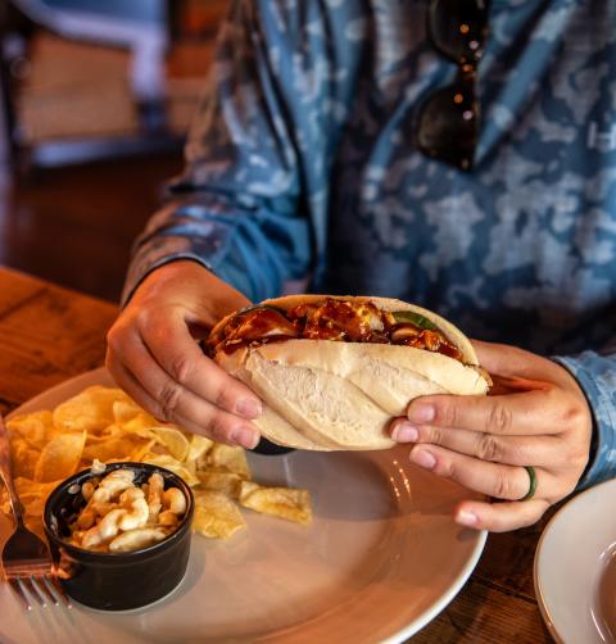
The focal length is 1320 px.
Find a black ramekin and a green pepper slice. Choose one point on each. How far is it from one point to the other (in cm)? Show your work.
Black ramekin: pixel (116, 567), depth ≈ 66.2 cm
Green pepper slice: pixel (413, 320), depth ≈ 71.4 cm
Offset across the image ≈ 19.7 cm
Depth offset = 71.4 − 66.2 = 5.2 cm
Distance = √(offset across the image² + depth offset²) = √(19.7² + 5.2²) = 20.4 cm
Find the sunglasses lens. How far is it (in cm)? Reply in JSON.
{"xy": [449, 126], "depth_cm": 93.3}
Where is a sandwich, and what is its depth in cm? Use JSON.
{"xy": [342, 364], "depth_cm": 69.1}
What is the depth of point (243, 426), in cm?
71.1
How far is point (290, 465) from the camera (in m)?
0.80
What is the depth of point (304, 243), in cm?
104.1
